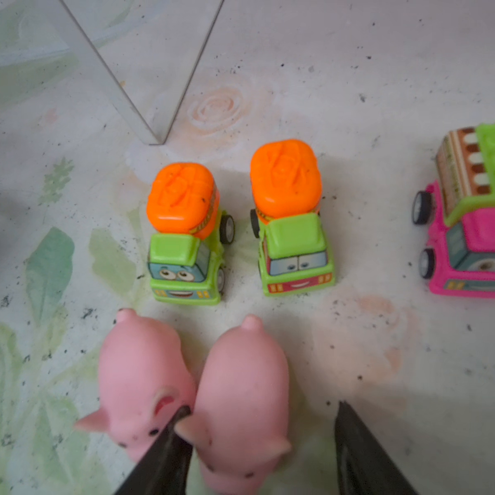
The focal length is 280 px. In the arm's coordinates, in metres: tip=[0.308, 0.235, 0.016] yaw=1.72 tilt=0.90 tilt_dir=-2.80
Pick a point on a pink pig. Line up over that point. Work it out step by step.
Pink pig: pixel (243, 386)
Spot straight below the gripper: (260, 420)
Offset right in the picture ≈ -0.002 m
Offset up in the picture ≈ 0.009 m
Picture right, in the arm's axes = (cos(yaw), sin(yaw)) = (cos(1.72), sin(1.72)) = (-0.149, 0.989)
Picture up, in the arm's axes = (-sin(yaw), cos(yaw)) = (-0.989, -0.149)
Move = offset right × picture right + offset up × picture up = -0.002 × (-0.149, 0.989) + 0.009 × (-0.989, -0.149) = (-0.009, -0.003) m
Target = tip + move = (0.308, 0.235) + (-0.009, -0.003) = (0.299, 0.232) m
Length of the move = √((-0.009)² + (-0.003)²) = 0.009 m
Lined up before moving (within 0.02 m)? 0.009 < 0.02, so yes
